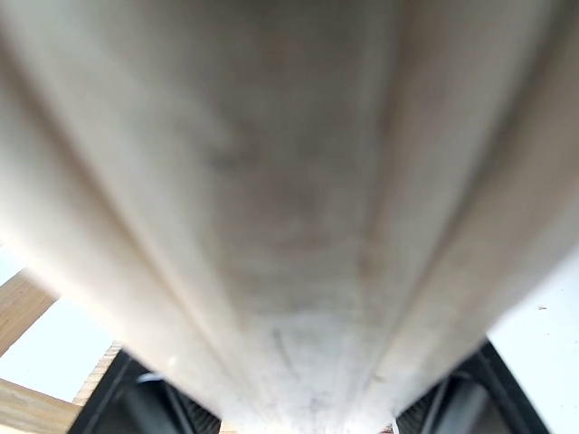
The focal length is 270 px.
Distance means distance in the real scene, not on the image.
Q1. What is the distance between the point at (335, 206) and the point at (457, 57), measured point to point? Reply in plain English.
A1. The direct distance between the point at (335, 206) and the point at (457, 57) works out to 2.9 cm.

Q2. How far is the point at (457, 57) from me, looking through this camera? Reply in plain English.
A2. The point at (457, 57) lies at roughly 4.0 cm from the camera.

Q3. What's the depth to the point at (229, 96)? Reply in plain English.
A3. The point at (229, 96) lies at roughly 3.2 cm from the camera.

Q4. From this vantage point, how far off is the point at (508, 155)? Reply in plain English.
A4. Looking through the camera, the point at (508, 155) is about 5.4 cm away.

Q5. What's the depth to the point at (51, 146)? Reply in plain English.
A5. The camera depth at the point at (51, 146) is 4.1 cm.

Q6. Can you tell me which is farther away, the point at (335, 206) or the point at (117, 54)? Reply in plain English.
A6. Of the pair the point at (335, 206) and the point at (117, 54), the one farther out is the point at (335, 206).

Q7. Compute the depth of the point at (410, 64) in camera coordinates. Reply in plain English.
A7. In camera coordinates, the point at (410, 64) has a depth of 4.0 cm.

